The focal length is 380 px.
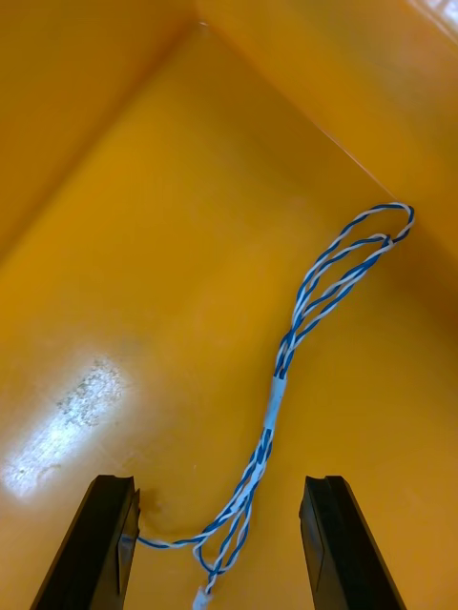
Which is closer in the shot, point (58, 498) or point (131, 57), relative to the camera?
point (131, 57)

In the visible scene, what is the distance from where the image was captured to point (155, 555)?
0.512 ft

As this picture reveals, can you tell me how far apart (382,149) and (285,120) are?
0.120ft

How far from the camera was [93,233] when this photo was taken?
0.150 metres

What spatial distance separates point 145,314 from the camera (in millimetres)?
149

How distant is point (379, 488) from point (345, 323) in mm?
64

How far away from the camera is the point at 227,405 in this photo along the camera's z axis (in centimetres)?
14.7

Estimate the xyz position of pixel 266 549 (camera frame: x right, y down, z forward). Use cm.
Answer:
(1.8, 9.8, 14.9)

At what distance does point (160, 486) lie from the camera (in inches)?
6.03

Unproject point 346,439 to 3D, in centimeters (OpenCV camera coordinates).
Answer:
(4.8, 5.1, 14.2)

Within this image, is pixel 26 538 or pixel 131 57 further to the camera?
pixel 26 538

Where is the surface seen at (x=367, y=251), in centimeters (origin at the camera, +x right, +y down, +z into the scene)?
(5.3, -1.9, 13.6)

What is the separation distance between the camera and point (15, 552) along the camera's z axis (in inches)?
6.60

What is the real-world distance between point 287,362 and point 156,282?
5.9cm

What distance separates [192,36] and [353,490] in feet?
0.598

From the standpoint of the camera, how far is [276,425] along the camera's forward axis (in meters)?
0.145

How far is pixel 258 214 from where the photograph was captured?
0.461ft

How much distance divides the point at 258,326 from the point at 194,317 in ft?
0.082

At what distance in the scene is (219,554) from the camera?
0.493 feet

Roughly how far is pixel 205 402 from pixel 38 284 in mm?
84
